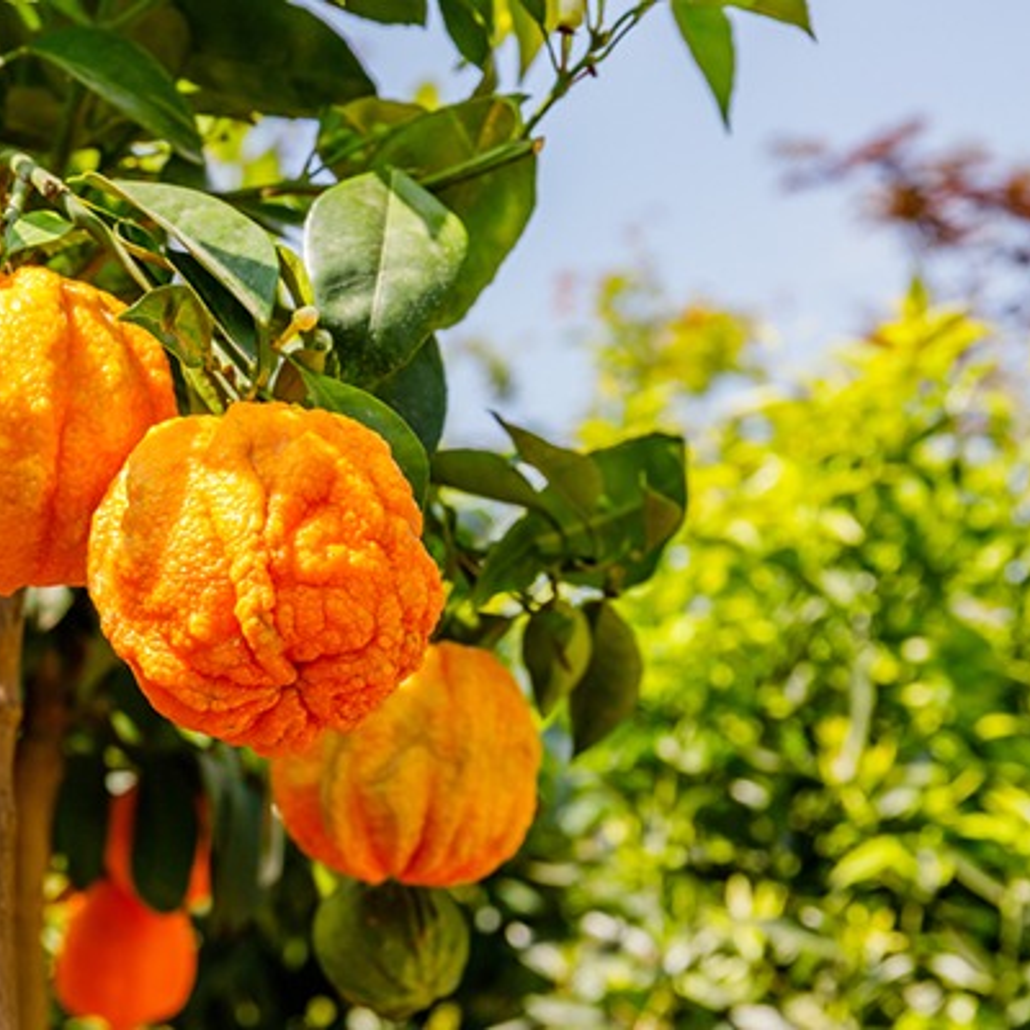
1. How far should the jaws open to grab the unripe green fruit at <392, 946>? Tell me briefly.
From the image, the width of the unripe green fruit at <392, 946> is estimated at 40mm.
